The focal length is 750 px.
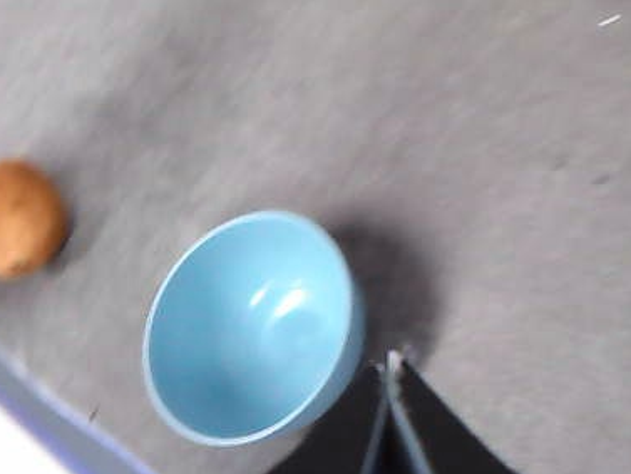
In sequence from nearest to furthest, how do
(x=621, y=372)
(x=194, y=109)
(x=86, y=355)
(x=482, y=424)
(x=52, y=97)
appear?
(x=621, y=372) < (x=482, y=424) < (x=86, y=355) < (x=194, y=109) < (x=52, y=97)

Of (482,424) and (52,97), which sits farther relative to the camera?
(52,97)

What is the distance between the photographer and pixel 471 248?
0.400m

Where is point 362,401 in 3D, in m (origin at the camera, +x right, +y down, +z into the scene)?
(0.007, 0.024, 0.112)

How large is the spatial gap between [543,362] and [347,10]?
0.280 metres

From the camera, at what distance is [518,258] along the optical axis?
384mm

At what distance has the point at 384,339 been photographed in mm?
407

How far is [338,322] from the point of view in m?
0.413

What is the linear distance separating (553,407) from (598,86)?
0.177 m

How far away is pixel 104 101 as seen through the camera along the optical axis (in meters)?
0.598

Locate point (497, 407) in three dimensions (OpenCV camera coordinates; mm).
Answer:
(89, 83, 361)

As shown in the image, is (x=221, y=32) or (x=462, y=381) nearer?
(x=462, y=381)

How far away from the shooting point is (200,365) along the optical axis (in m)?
0.427

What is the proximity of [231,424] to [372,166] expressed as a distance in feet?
0.555

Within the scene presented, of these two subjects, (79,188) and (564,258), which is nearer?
(564,258)

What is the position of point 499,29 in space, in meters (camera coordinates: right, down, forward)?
(0.111, -0.125, 0.447)

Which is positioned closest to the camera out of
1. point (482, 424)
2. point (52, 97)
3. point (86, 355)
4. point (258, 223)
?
point (482, 424)

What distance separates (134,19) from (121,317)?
25.5cm

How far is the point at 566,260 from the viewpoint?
0.371 m

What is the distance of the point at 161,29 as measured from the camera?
601 millimetres

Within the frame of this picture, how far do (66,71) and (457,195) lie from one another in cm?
37.2

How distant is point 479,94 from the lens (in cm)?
43.5

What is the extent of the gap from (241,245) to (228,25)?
21.5 cm
